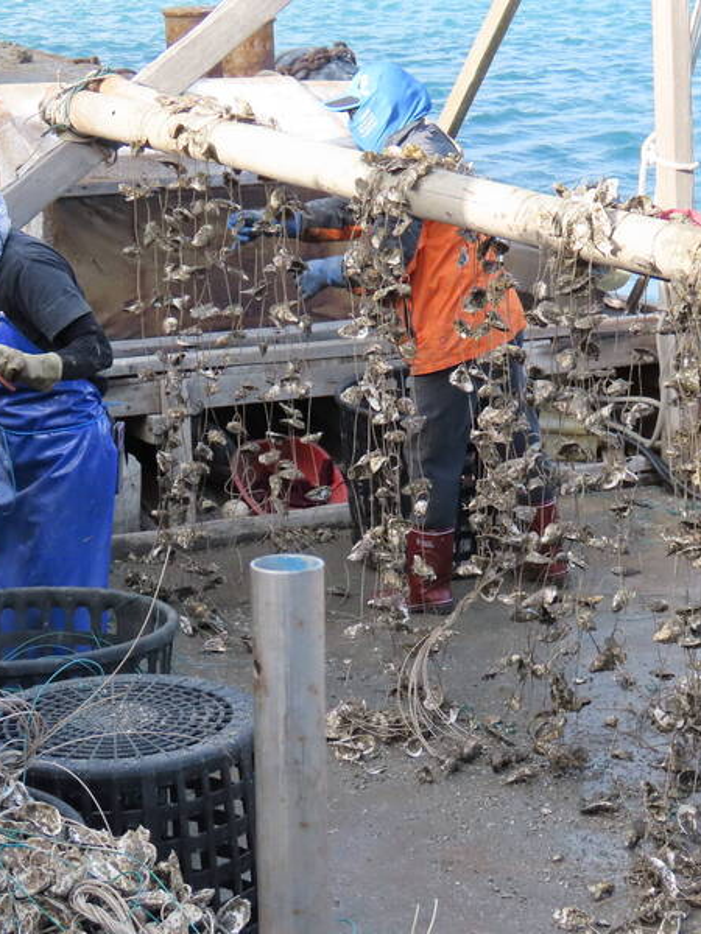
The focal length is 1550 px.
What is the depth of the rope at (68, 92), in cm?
571.1
